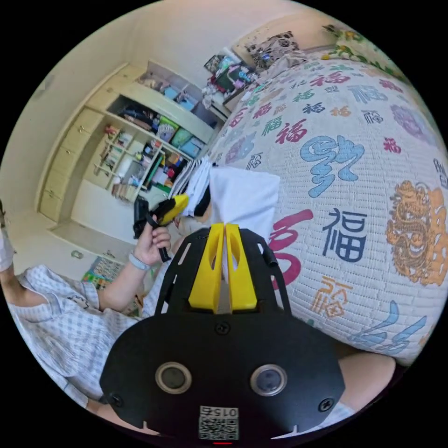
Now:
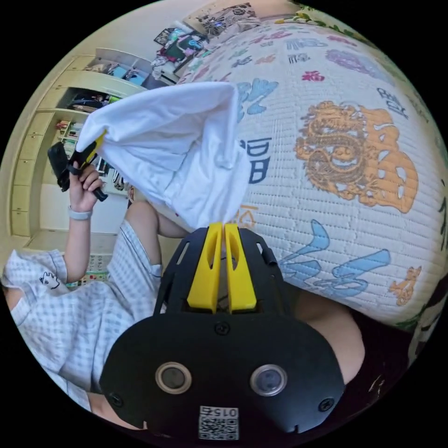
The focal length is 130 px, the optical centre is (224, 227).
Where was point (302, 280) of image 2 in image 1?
[368, 346]
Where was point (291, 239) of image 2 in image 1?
[374, 317]
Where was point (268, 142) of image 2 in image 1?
[364, 219]
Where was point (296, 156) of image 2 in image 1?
[386, 240]
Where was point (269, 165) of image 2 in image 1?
[366, 246]
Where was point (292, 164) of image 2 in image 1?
[384, 247]
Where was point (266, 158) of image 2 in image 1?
[362, 237]
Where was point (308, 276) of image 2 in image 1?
[374, 343]
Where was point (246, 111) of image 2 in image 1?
[337, 174]
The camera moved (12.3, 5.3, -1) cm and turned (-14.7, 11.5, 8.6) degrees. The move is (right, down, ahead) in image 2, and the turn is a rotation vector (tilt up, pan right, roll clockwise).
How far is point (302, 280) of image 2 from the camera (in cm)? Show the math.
Match in image 1: (368, 346)
Lens distortion: too large to triangulate
Depth ≈ 16.3 cm
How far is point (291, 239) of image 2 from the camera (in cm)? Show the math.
Match in image 1: (374, 317)
Lens distortion: too large to triangulate
Depth ≈ 15.9 cm
